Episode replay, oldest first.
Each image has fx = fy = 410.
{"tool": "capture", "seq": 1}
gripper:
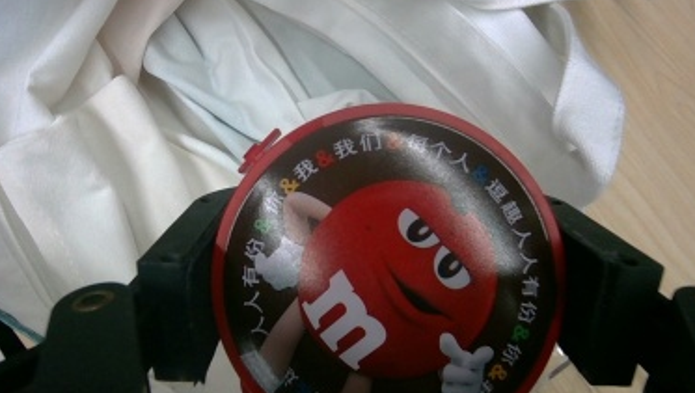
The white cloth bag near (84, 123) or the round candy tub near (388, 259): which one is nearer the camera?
The round candy tub
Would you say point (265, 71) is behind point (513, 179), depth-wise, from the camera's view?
Yes
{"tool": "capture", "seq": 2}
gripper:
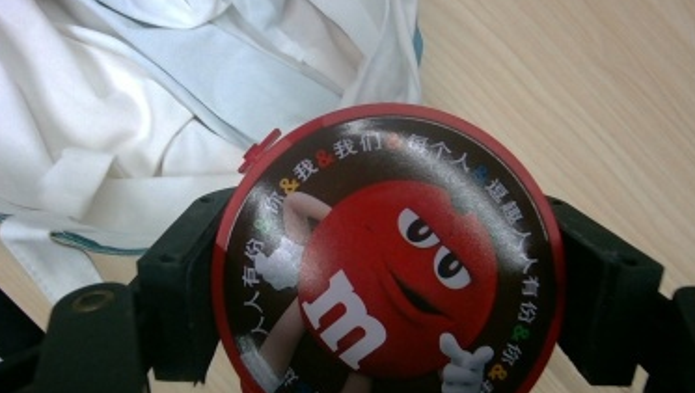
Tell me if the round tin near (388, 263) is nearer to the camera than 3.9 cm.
No
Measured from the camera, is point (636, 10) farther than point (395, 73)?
Yes
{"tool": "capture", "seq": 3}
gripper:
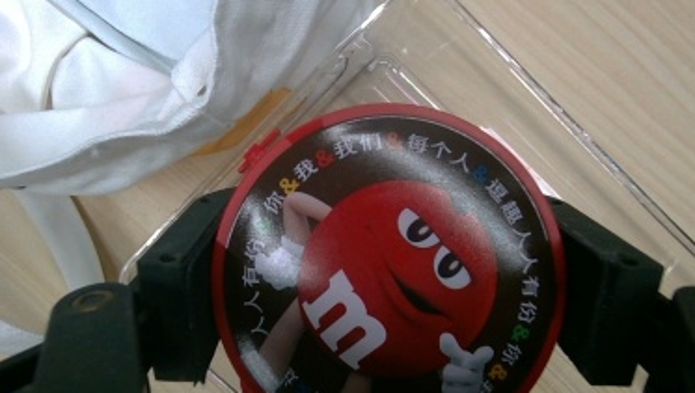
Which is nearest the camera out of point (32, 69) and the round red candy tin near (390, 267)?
The round red candy tin near (390, 267)
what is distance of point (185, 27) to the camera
20.5 cm
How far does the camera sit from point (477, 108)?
22.5 cm
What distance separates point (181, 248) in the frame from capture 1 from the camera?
6.7 cm
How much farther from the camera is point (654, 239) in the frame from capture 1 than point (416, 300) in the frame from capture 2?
20.4 cm
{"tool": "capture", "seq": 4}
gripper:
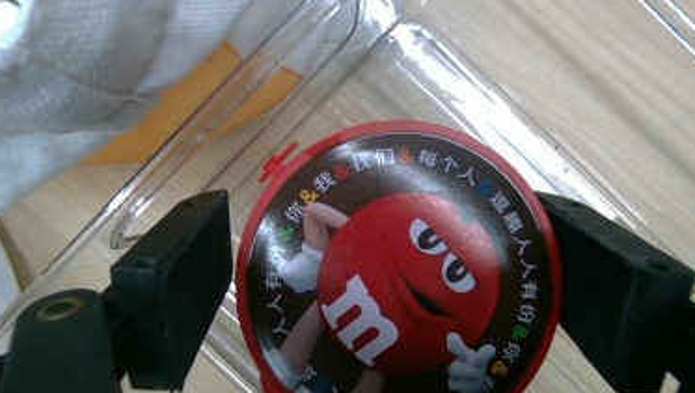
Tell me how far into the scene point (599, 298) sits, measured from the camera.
7.0 cm
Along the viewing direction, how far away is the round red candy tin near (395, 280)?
6.8 cm
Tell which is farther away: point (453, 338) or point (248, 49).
Point (248, 49)
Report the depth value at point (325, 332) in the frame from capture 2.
7.0 cm
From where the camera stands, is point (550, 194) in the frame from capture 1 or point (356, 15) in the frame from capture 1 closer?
Point (550, 194) in the frame from capture 1
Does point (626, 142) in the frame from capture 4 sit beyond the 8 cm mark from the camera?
Yes
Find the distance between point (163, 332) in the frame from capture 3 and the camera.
6.5 cm
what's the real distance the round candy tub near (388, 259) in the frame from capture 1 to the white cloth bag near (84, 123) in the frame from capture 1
20.5 cm
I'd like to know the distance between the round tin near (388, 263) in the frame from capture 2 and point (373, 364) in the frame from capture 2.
1.8 cm
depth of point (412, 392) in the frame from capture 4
6.9 cm
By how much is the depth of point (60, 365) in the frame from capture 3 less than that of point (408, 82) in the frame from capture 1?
16.7 cm
